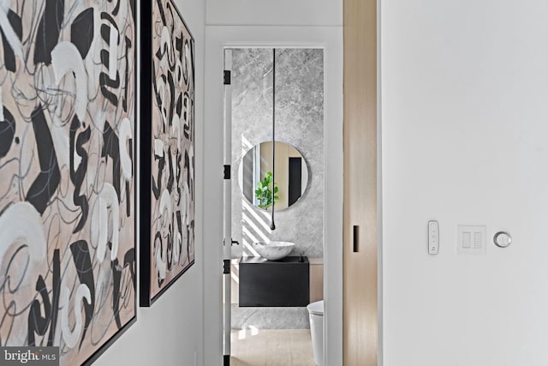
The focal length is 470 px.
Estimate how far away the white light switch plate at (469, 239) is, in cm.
189.7
